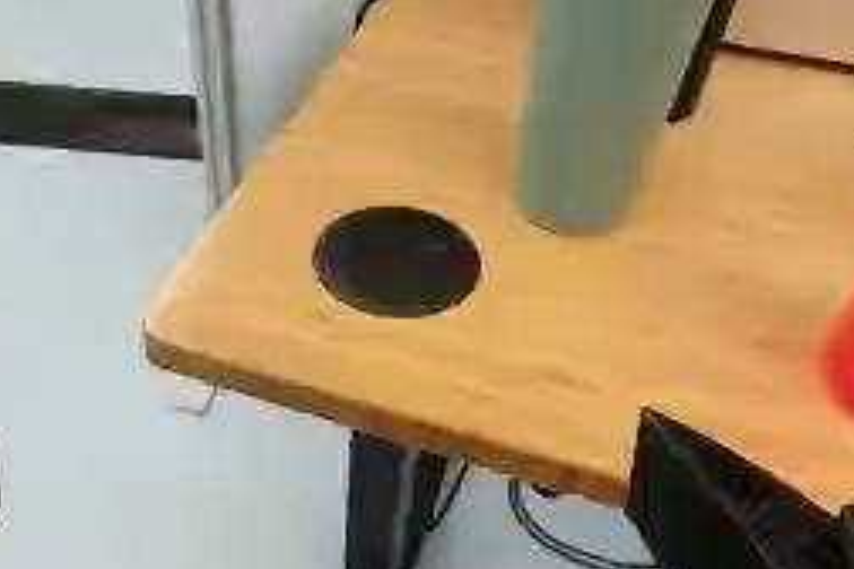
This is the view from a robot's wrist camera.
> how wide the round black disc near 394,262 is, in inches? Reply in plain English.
For the round black disc near 394,262, the width is 3.6 in.
